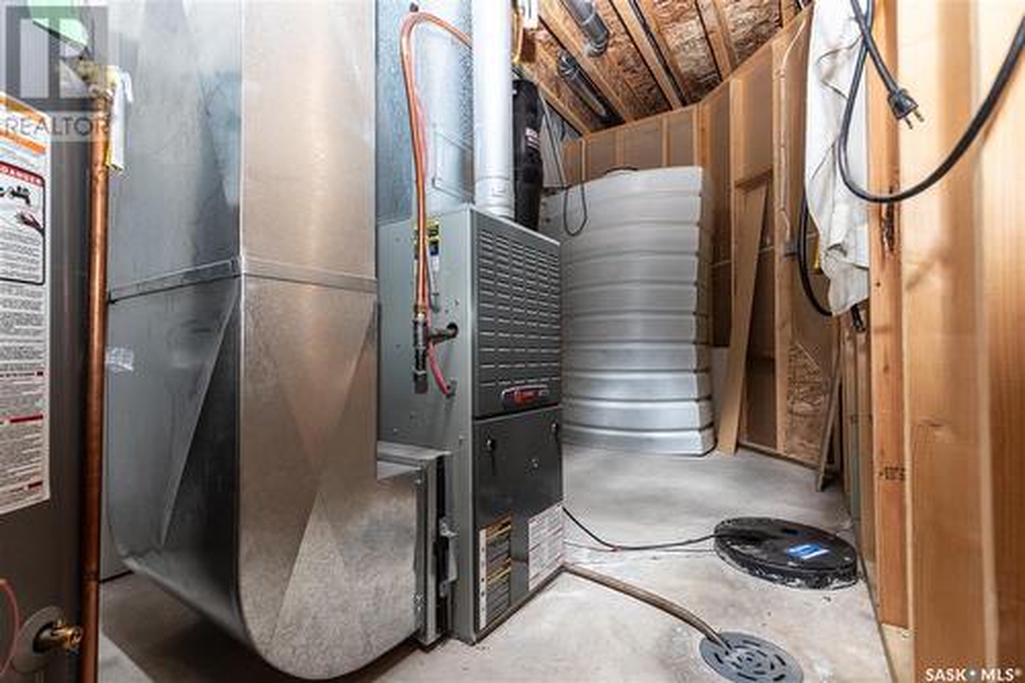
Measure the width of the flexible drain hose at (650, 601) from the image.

Approx. 2.8 cm

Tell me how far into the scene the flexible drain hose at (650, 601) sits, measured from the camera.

Approx. 153.4 cm

